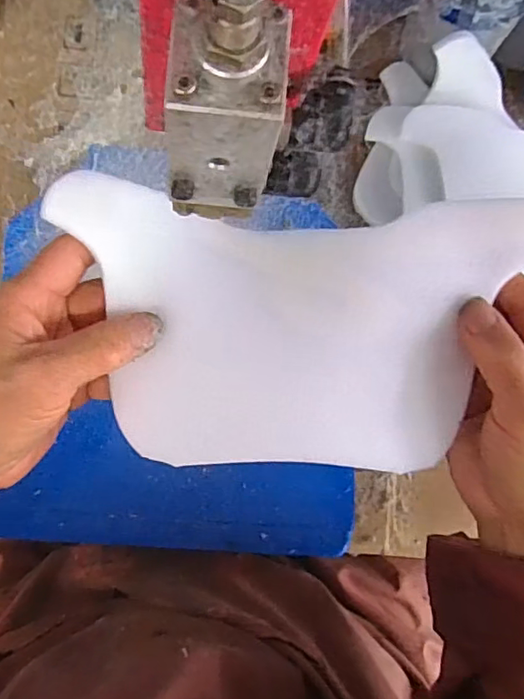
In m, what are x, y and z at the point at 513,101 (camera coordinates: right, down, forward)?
(0.223, -0.221, 0.548)

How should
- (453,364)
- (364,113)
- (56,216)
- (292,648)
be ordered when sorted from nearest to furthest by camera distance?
(56,216) → (453,364) → (292,648) → (364,113)

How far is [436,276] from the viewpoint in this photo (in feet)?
0.943

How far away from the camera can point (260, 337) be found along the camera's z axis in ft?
0.942

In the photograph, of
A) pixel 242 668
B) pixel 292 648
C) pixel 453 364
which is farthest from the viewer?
pixel 292 648

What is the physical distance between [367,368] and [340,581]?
0.961 ft

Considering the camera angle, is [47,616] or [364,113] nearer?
[47,616]

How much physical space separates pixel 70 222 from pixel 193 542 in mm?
281

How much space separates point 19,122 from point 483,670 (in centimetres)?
52.1

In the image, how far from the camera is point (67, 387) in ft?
0.818

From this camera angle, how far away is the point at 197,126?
6.87 inches

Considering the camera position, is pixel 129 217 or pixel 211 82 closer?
pixel 211 82

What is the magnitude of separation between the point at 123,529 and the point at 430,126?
42.1cm

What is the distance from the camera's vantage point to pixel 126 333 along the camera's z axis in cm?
26.6

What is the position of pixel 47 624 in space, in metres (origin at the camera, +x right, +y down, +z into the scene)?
(-0.177, 0.226, 0.439)

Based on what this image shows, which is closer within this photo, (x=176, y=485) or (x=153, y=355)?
(x=153, y=355)

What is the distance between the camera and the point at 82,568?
0.469 metres

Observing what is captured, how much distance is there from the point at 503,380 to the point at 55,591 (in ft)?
1.296

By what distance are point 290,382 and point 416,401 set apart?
0.208 feet

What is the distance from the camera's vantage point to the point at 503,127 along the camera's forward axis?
529 millimetres

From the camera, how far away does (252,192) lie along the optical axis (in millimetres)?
210

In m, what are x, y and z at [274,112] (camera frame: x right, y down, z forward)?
(0.003, -0.067, 0.168)

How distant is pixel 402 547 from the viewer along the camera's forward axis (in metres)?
0.469
